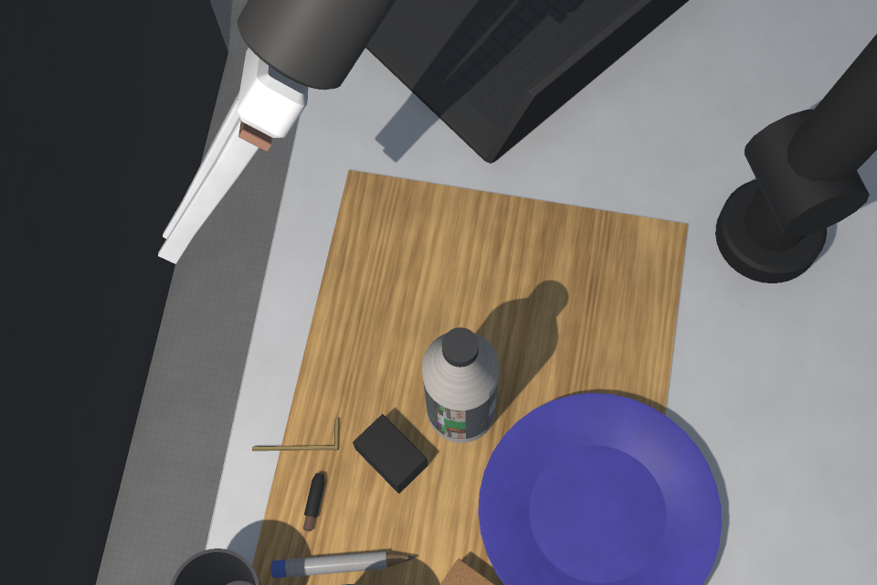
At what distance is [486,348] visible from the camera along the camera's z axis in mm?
945

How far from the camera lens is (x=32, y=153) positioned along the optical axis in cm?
134.0

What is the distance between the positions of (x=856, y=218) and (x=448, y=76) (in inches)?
17.97

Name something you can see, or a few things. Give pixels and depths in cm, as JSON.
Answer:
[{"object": "plate", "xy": [598, 498], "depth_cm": 104.7}, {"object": "marker", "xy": [336, 564], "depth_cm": 101.9}]

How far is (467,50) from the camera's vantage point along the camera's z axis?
122.3 cm

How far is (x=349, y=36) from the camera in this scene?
0.639m

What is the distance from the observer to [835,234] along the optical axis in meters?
1.147

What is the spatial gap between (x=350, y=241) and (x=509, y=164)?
190 mm

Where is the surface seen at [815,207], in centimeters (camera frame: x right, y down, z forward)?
(33.0, -7.5, 97.0)

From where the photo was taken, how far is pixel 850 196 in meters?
0.977

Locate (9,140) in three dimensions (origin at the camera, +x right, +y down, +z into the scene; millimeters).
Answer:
(-494, -175, 1279)

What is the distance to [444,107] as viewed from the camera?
1199mm

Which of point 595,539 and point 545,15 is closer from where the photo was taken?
point 595,539

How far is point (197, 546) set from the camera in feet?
5.794

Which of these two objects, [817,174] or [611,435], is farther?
[611,435]

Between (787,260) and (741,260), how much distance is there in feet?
0.148

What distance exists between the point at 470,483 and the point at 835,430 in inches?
14.06

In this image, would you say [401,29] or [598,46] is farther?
[401,29]
